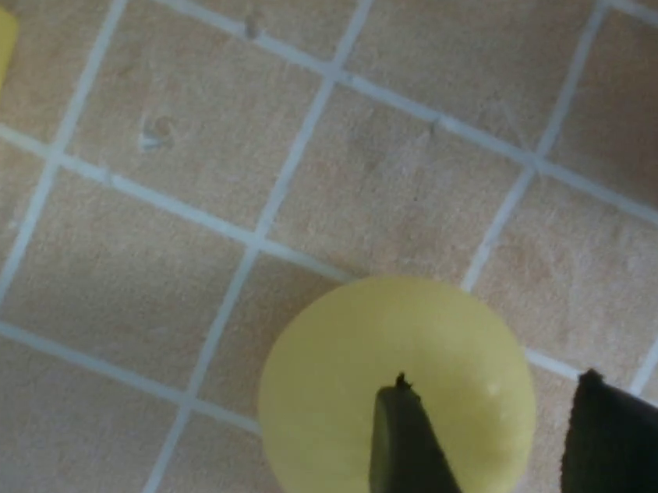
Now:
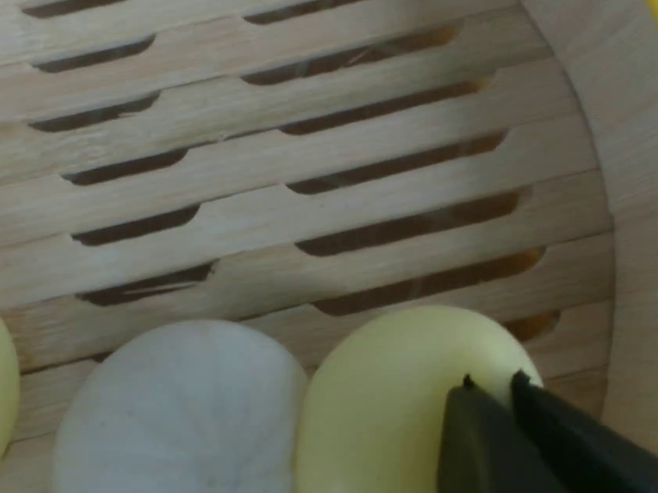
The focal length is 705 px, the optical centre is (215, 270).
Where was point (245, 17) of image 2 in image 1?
out of view
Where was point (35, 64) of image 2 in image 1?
out of view
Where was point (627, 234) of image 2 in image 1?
out of view
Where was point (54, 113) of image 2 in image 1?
out of view
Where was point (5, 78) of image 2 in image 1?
out of view
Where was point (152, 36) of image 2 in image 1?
out of view
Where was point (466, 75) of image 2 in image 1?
out of view
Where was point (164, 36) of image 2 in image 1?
out of view
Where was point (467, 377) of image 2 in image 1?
on the gripper
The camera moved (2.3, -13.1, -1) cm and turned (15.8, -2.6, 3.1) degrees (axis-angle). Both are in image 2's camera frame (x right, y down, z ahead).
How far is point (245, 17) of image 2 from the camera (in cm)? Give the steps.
Match in image 1: out of view, so can't triangulate
Depth ≈ 16.8 cm
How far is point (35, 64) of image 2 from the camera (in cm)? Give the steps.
Match in image 1: out of view, so can't triangulate
Depth ≈ 16.6 cm
